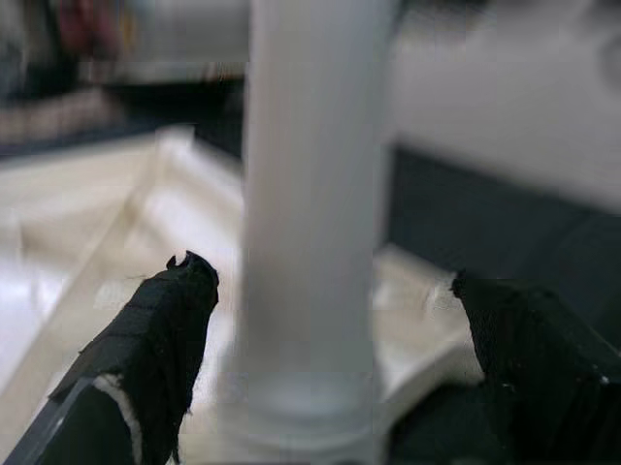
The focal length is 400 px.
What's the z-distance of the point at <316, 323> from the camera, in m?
0.10 m.
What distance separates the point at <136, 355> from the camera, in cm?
6 cm.
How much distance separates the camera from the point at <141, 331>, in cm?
6 cm.
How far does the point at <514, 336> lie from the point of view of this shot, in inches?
3 in.
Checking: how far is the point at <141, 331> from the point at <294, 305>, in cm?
4 cm.
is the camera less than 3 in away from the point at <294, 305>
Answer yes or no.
No.
